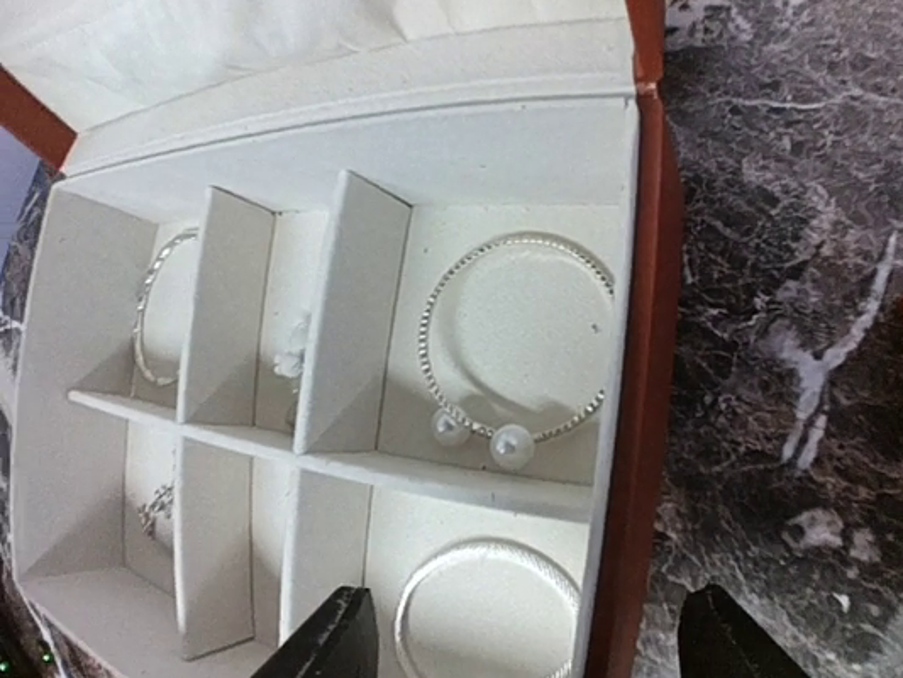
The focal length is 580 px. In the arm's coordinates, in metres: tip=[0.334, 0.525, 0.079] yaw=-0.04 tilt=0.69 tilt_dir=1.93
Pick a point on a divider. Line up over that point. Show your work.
Divider: at (366, 238)
Going straight down, the gripper lands at: (595, 553)
Offset right in the image ≈ -0.060 m
Offset up in the image ≈ 0.088 m
Image right, in the arm's axes = (cos(yaw), sin(yaw)) = (cos(-0.04), sin(-0.04)) = (0.999, -0.040)
Image up, in the arm's axes = (-sin(yaw), cos(yaw)) = (0.040, 0.999)
Move = offset right × image right + offset up × image up = -0.060 × (0.999, -0.040) + 0.088 × (0.040, 0.999) = (-0.056, 0.090) m
New position = tip + move = (0.334, 0.525) + (-0.056, 0.090) = (0.278, 0.615) m
Length of the move = √((-0.056)² + 0.090²) = 0.106 m
Lined up to begin with (within 0.02 m)? 0.106 ≥ 0.02, so no
